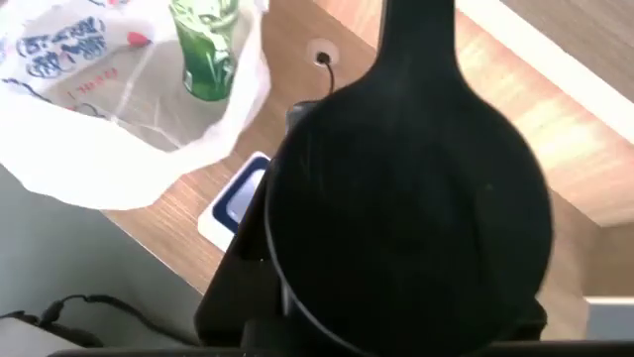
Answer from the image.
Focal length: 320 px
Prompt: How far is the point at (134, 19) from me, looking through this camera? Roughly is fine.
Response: 15 inches

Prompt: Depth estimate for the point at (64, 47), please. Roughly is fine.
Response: 14 inches

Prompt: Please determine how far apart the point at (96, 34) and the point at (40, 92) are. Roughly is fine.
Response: 4 inches

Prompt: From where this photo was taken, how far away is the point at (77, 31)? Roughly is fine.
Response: 14 inches

